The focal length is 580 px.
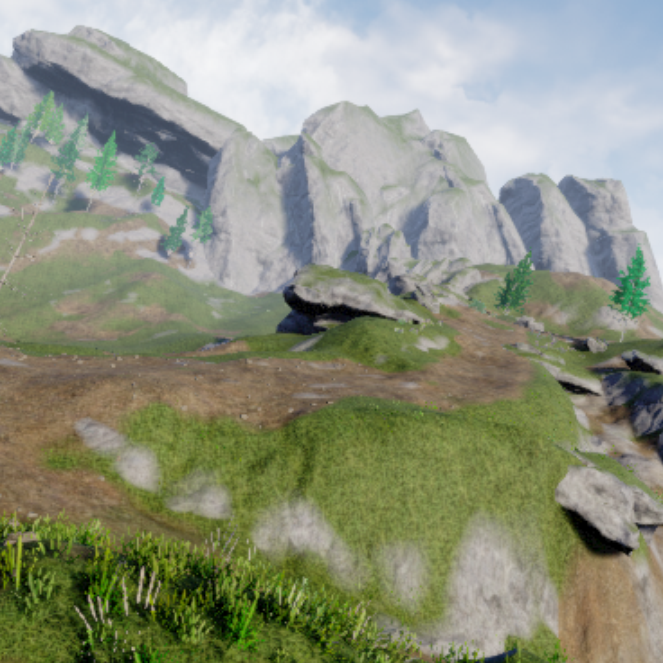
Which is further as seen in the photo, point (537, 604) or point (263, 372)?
point (263, 372)

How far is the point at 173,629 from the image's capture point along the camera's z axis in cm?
951

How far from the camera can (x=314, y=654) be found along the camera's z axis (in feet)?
34.6

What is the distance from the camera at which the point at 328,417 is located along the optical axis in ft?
84.9

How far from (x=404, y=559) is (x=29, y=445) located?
46.4 ft

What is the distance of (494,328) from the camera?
61.8m

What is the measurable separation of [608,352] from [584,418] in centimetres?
2137

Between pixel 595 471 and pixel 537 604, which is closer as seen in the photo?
pixel 537 604

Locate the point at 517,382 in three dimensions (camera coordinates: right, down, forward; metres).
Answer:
(11.53, 2.87, 37.88)

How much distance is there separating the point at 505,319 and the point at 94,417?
5633 centimetres

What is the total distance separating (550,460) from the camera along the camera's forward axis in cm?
2592

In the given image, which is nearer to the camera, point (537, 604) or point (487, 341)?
point (537, 604)

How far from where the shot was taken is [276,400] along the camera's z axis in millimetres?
28250

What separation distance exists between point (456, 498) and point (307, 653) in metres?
14.9

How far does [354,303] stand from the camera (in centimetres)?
5313

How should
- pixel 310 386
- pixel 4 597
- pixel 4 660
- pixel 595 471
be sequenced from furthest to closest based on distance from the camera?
pixel 310 386 > pixel 595 471 > pixel 4 597 > pixel 4 660

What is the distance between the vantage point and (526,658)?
1514 centimetres

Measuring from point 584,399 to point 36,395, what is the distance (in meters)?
40.7

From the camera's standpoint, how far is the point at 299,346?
4500 cm

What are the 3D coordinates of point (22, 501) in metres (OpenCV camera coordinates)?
(-9.03, 4.82, 17.07)

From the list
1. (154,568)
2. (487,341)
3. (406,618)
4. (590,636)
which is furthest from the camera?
(487,341)

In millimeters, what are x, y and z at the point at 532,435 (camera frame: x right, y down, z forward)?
(8505, 4184, 26321)

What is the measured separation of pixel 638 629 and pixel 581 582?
8.02ft
